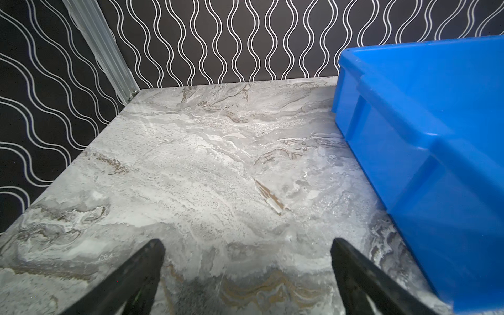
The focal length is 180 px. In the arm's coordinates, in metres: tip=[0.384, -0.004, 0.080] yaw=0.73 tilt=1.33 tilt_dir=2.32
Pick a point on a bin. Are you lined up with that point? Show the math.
Bin: pixel (436, 122)
Spot straight below the gripper: (255, 288)
Gap right in the picture ≈ 0.127 m
Gap up in the picture ≈ 0.057 m
Picture right, in the arm's axes = (cos(yaw), sin(yaw)) = (cos(0.73), sin(0.73)) = (0.745, 0.667)
Picture up, in the arm's axes = (-sin(yaw), cos(yaw)) = (-0.667, 0.745)
Move = gap right × picture right + gap up × picture up = 0.127 × (0.745, 0.667) + 0.057 × (-0.667, 0.745) = (0.057, 0.127) m
Target = tip + move = (0.384, -0.004) + (0.057, 0.127) = (0.441, 0.123) m
Length of the move = √(0.057² + 0.127²) = 0.139 m
Lined up (within 0.02 m)? 0.139 ≥ 0.02, so no
